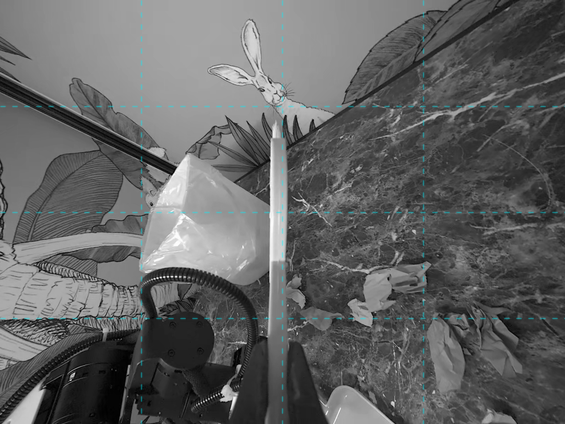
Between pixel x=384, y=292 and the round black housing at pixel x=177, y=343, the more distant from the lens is pixel x=384, y=292.
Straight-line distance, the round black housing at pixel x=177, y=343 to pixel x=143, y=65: 654 mm.
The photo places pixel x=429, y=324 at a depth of 319 mm.
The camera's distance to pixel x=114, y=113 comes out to 751 mm.
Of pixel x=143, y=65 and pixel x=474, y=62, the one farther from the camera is pixel x=143, y=65.
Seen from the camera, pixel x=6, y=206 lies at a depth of 613 mm.
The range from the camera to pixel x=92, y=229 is 732 mm.
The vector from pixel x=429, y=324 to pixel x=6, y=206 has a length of 992 mm.
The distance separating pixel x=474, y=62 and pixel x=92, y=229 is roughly 1012 mm.
